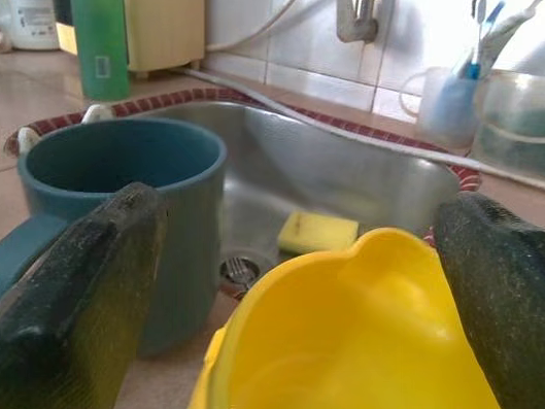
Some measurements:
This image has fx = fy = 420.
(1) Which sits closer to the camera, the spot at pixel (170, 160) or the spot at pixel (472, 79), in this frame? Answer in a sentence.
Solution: It looks like the spot at pixel (170, 160) is nearer.
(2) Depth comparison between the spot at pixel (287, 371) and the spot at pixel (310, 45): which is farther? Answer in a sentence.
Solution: My answer is the spot at pixel (310, 45).
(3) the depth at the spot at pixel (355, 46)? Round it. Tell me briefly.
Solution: Close to 22 inches.
